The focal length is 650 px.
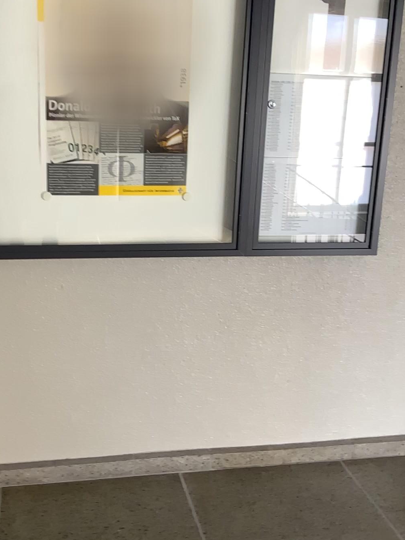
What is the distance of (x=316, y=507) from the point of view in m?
2.44

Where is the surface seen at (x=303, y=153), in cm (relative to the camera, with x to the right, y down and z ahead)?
(38, -44, 242)

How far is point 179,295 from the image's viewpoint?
246 centimetres

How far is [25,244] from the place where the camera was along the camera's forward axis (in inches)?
89.0

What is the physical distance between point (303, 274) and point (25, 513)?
4.39 feet

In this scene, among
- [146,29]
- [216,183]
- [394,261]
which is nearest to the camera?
[146,29]

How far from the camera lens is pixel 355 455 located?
9.10 feet

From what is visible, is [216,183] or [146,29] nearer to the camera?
[146,29]

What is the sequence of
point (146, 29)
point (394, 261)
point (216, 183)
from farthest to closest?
point (394, 261)
point (216, 183)
point (146, 29)

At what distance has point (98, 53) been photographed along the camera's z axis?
7.02 ft

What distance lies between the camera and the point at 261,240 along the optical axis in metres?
2.45

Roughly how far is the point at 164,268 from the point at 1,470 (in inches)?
38.4

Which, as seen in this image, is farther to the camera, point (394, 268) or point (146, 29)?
point (394, 268)

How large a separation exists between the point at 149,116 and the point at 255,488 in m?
1.45

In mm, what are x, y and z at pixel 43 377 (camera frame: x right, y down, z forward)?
(-590, 397, 2414)

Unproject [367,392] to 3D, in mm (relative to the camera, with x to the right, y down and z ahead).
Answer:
(688, 508, 2768)

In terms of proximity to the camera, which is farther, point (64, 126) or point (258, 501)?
point (258, 501)

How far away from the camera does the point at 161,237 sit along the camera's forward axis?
7.80 feet

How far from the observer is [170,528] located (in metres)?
2.27

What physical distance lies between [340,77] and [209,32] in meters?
0.52

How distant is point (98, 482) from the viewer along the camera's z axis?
250 centimetres

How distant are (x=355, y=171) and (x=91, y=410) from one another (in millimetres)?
1361

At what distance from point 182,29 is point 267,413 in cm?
154
